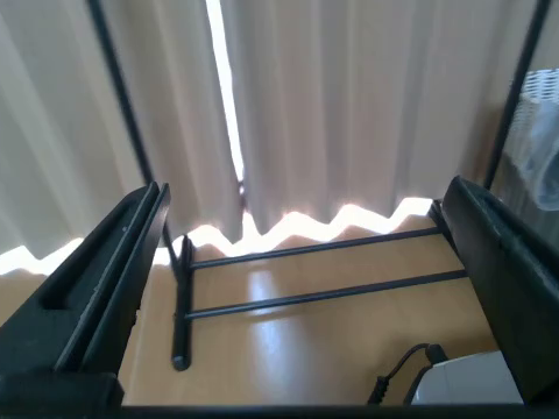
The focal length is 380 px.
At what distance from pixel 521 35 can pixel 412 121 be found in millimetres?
283

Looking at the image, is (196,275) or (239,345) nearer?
(239,345)

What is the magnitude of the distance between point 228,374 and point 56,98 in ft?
2.271

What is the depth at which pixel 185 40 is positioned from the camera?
2.484ft

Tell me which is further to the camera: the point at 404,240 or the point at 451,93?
the point at 404,240

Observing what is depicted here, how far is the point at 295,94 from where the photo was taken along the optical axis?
869 millimetres

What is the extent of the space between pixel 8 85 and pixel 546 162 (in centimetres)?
103.5

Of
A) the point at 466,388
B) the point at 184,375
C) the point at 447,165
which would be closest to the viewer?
the point at 466,388

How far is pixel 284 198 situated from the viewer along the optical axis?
41.84 inches

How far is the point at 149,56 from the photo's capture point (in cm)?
79.2

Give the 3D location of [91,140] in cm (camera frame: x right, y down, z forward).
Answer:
(-44.6, -16.5, 89.1)

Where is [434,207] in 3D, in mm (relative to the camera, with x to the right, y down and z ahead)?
(452, -6, 1112)

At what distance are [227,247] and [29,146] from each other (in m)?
0.549

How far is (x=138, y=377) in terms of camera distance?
2.622 feet

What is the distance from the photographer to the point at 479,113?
3.091 feet

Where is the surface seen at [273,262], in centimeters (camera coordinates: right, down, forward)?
(-1.9, 14.2, 102.5)

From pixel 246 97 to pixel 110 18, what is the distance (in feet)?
0.980

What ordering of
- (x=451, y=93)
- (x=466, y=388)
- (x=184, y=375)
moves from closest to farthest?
1. (x=466, y=388)
2. (x=184, y=375)
3. (x=451, y=93)

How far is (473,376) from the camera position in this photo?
0.544 metres

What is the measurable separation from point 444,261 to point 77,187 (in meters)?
0.956

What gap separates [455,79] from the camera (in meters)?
0.893

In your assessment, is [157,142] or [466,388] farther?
[157,142]

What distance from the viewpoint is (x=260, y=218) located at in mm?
1050
